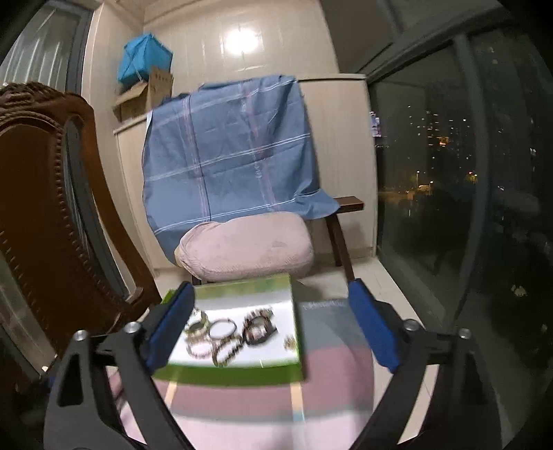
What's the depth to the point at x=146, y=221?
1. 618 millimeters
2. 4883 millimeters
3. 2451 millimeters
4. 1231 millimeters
4
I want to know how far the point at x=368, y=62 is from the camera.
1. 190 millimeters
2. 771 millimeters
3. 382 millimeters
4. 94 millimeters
2
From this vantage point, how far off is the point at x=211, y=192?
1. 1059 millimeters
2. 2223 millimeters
1
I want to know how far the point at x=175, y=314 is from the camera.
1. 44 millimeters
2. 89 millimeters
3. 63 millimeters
2
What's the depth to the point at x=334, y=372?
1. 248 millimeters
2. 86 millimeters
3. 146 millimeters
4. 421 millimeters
1
